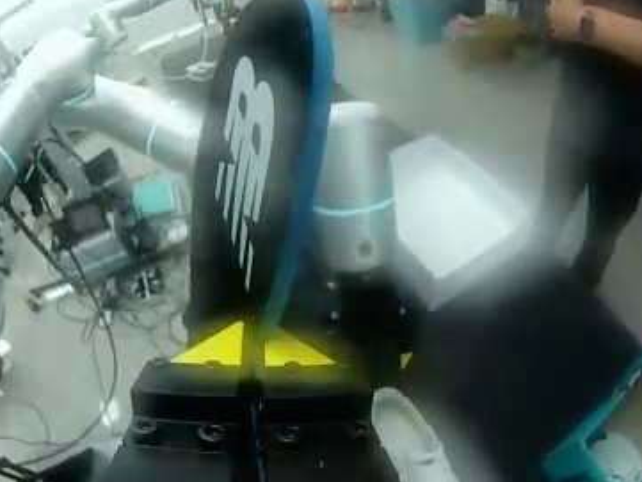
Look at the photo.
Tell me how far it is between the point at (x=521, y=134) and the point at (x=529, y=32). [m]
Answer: 1.53
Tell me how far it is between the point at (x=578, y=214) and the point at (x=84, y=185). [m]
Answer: 2.77
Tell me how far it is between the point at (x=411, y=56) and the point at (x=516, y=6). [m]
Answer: 1.23
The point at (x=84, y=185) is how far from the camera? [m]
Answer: 1.86
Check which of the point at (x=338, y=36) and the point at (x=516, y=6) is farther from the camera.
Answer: point at (x=338, y=36)
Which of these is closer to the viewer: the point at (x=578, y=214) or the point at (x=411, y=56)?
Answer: point at (x=578, y=214)
